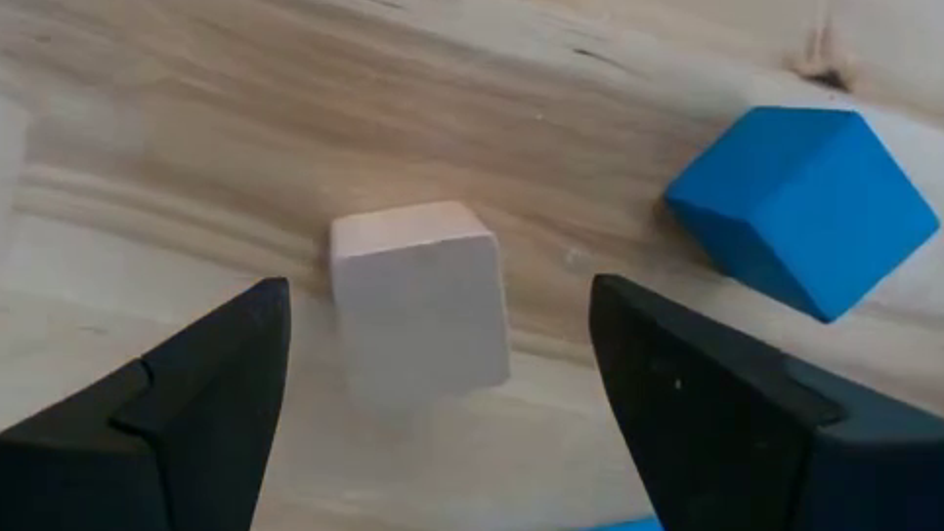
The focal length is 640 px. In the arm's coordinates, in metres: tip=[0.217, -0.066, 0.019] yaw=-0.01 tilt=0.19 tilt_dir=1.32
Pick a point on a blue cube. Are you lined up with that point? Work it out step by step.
Blue cube: pixel (808, 207)
Where the gripper would land: (444, 286)
Error right in the picture ~ 0.068 m
Error up in the picture ~ 0.015 m
Picture right, in the arm's axes = (cos(yaw), sin(yaw)) = (cos(-0.01), sin(-0.01)) = (1.000, -0.010)
Picture up, in the arm's axes = (-sin(yaw), cos(yaw)) = (0.010, 1.000)
Move = error right * picture right + error up * picture up = 0.068 * (1.000, -0.010) + 0.015 * (0.010, 1.000) = (0.068, 0.014) m
Target = tip + move = (0.217, -0.066) + (0.068, 0.014) = (0.285, -0.052) m
Distance to move = sqrt(0.068**2 + 0.014**2) = 0.069 m
Lined up (within 0.02 m)? 0.069 >= 0.02, so no
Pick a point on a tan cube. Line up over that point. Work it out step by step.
Tan cube: pixel (417, 303)
Where the gripper would land: (444, 286)
Error right in the picture ~ -0.004 m
Error up in the picture ~ -0.004 m
Picture right, in the arm's axes = (cos(yaw), sin(yaw)) = (cos(-0.01), sin(-0.01)) = (1.000, -0.010)
Picture up, in the arm's axes = (-sin(yaw), cos(yaw)) = (0.010, 1.000)
Move = error right * picture right + error up * picture up = -0.004 * (1.000, -0.010) + (-0.004) * (0.010, 1.000) = (-0.004, -0.004) m
Target = tip + move = (0.217, -0.066) + (-0.004, -0.004) = (0.213, -0.070) m
Distance to move = sqrt((-0.004)**2 + (-0.004)**2) = 0.006 m
Lined up to begin with (within 0.02 m)? 0.006 < 0.02, so yes
